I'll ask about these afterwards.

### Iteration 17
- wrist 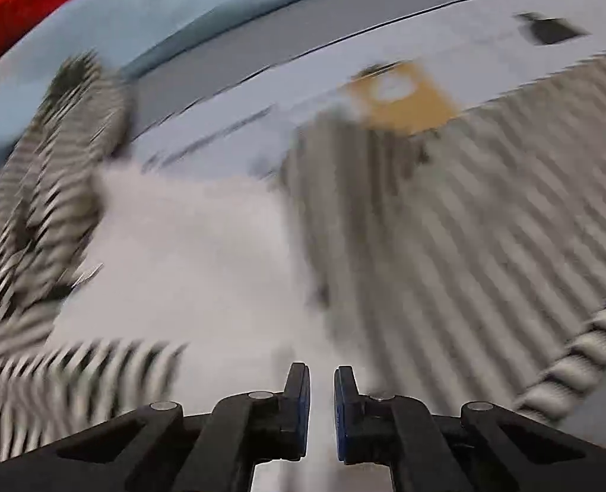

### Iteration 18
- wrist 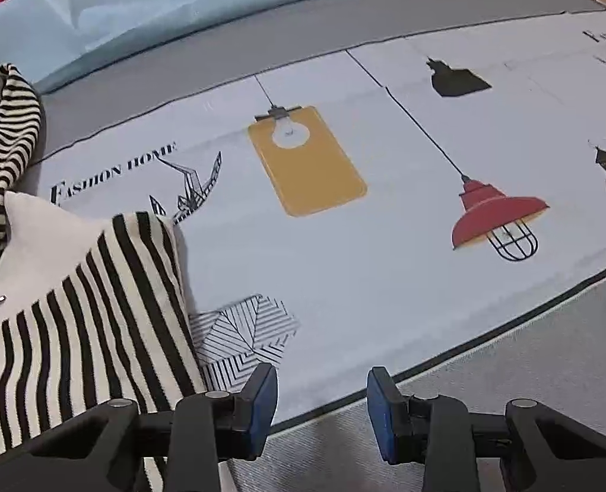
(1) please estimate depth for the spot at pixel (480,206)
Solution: approx. 281 mm
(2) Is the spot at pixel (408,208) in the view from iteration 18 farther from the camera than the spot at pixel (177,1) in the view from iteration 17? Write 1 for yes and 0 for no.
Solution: 0
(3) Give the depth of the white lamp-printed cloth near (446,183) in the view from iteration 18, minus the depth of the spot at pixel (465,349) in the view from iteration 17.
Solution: 112 mm
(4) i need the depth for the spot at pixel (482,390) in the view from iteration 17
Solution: approx. 170 mm
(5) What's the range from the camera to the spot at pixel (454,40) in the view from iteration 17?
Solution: approx. 341 mm
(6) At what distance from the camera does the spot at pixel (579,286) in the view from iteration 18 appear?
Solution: approx. 235 mm
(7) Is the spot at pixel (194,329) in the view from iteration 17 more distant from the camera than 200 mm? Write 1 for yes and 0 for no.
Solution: 1
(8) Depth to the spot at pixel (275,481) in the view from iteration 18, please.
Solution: approx. 193 mm
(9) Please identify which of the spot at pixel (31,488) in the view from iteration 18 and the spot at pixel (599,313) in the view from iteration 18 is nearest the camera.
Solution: the spot at pixel (31,488) in the view from iteration 18
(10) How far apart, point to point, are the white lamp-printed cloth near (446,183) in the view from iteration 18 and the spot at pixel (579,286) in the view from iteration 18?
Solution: approx. 116 mm
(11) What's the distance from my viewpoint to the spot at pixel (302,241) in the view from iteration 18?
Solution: approx. 280 mm
